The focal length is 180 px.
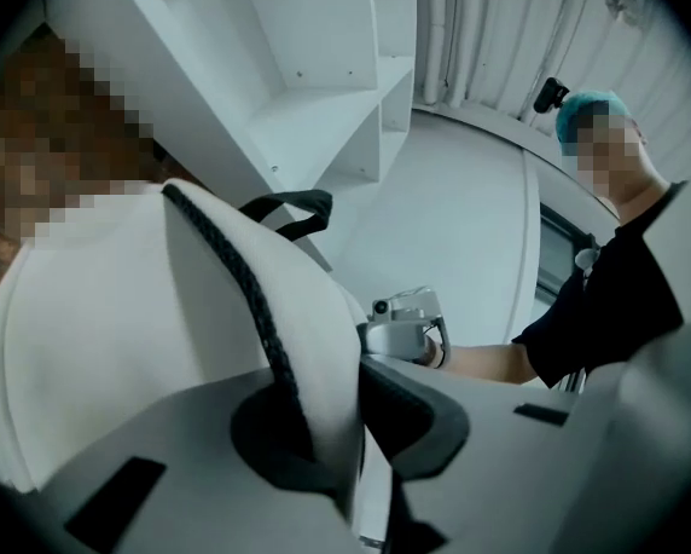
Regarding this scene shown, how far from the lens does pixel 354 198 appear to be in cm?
52.7

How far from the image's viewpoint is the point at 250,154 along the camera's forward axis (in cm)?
13.8

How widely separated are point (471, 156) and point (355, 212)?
1042 millimetres

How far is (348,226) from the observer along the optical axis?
1.667 ft

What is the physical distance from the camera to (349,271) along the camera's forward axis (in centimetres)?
82.7

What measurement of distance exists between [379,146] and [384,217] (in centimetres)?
47.7

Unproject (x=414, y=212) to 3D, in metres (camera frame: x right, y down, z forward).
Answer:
(0.349, -0.323, 0.849)

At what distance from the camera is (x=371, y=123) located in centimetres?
34.4

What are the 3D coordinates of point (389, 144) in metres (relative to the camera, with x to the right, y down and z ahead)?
(0.164, -0.491, 0.574)

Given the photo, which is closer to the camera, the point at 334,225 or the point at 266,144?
the point at 266,144

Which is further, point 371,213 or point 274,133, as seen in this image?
point 371,213

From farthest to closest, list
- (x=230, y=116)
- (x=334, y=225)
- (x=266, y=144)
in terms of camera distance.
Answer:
1. (x=334, y=225)
2. (x=266, y=144)
3. (x=230, y=116)

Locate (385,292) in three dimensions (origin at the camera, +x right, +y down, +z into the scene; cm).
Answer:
(17.5, 6.6, 78.1)

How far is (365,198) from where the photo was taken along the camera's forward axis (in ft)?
1.72

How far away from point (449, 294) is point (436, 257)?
0.18m

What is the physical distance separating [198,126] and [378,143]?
0.41m

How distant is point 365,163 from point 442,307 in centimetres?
63.7

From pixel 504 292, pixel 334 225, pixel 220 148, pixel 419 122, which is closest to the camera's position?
pixel 220 148

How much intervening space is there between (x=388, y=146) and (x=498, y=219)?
710 mm

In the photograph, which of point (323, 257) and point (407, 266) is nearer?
point (323, 257)

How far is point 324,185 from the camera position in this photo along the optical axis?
0.55 metres

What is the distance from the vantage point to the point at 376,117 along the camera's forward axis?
32.3 centimetres

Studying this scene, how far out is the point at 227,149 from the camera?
13.4 centimetres
